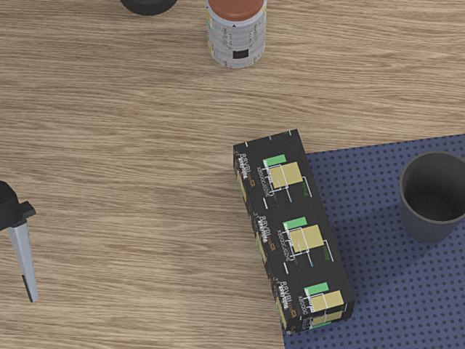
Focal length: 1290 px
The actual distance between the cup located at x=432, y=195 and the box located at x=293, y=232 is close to 0.19 metres.
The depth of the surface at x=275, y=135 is 1.46 metres.
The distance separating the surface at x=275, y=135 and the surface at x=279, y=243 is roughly 0.13 metres.
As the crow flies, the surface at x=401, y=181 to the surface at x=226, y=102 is 0.26 metres.
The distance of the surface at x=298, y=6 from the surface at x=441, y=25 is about 0.18 metres.
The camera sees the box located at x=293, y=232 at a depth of 1.41 metres.
